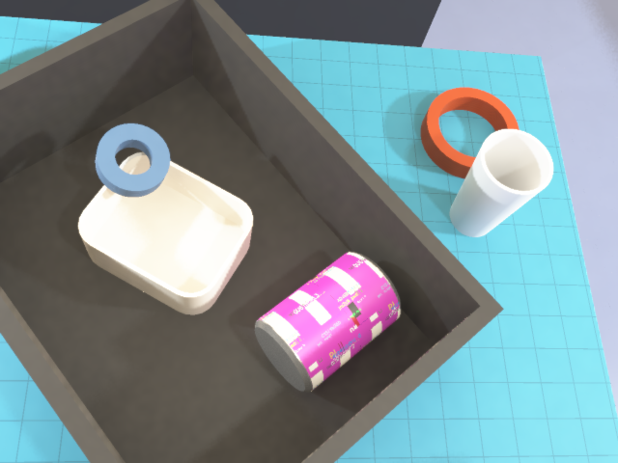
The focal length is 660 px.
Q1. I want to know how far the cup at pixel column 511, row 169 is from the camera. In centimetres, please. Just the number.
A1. 63.3

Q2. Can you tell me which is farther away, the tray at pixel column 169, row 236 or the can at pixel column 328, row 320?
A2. tray

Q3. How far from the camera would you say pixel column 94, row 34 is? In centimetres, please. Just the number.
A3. 56.7

